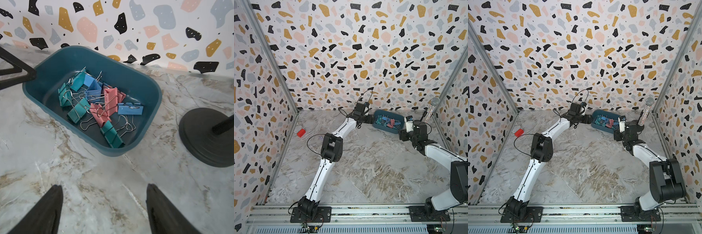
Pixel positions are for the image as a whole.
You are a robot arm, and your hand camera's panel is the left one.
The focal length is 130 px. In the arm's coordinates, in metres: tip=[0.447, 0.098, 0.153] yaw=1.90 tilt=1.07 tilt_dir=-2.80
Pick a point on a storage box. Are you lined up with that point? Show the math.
Storage box: pixel (102, 59)
Spot straight below the gripper: (106, 203)
Gap right in the image: about -0.007 m
Gap up in the image: about 0.245 m
Image right, in the arm's axes = (cos(yaw), sin(yaw)) = (cos(1.90), sin(1.90)) = (-0.323, 0.946)
Image up, in the arm's axes = (-sin(yaw), cos(yaw)) = (-0.946, -0.323)
Move = gap right * image right + gap up * image up = -0.007 * (-0.323, 0.946) + 0.245 * (-0.946, -0.323) = (-0.230, -0.086) m
New position = tip + move = (0.447, 0.098) + (-0.230, -0.086) = (0.217, 0.012) m
Distance to move = sqrt((-0.230)^2 + (-0.086)^2) = 0.246 m
Lined up (within 0.02 m)? 0.246 >= 0.02, so no
